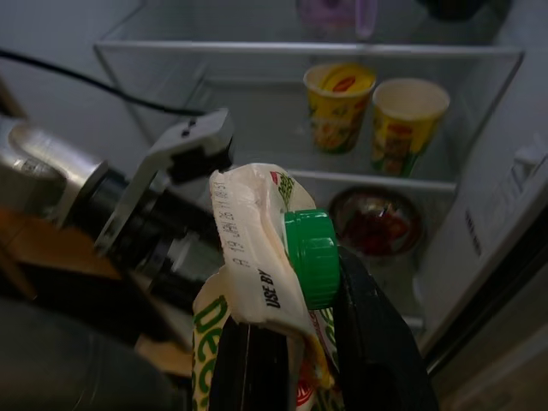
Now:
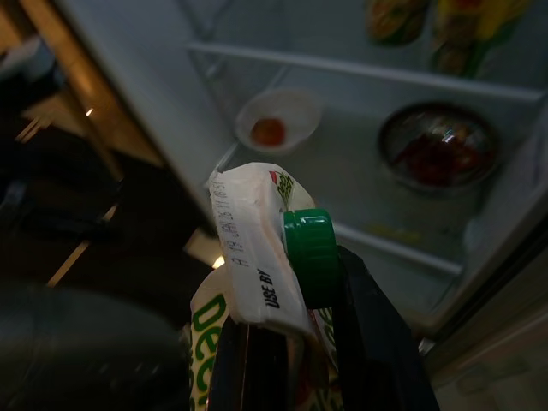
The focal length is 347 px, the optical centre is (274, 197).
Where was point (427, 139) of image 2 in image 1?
[363, 214]
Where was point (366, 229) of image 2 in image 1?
hidden
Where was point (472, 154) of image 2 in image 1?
[400, 225]
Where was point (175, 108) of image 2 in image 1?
hidden
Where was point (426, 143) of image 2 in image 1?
[363, 218]
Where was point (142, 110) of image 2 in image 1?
hidden
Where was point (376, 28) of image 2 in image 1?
[326, 143]
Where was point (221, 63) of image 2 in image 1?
hidden
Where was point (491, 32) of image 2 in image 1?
[417, 148]
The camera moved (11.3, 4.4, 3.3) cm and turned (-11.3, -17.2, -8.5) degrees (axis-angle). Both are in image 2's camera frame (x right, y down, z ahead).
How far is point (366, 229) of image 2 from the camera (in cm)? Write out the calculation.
Same point in image 1: hidden, so can't triangulate
Depth by eye ~ 53.3 cm
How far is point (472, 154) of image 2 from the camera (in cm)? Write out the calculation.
Same point in image 1: (400, 225)
Lens distortion: small
Without the rotation = (400, 225) rotated by (11.3, 17.2, 8.5) degrees = (535, 185)
Parallax in x = 535 - 472 = 63 px
Pixels from centre = 535 - 274 = 261 px
Depth = (focal length * move right - pixels from centre * move ahead) / parallax = (347 * 11.3 - 261 * 3.3) / 63 = (3921.1 - 861.3) / 63 = 3059.8 / 63 = 48.6 cm
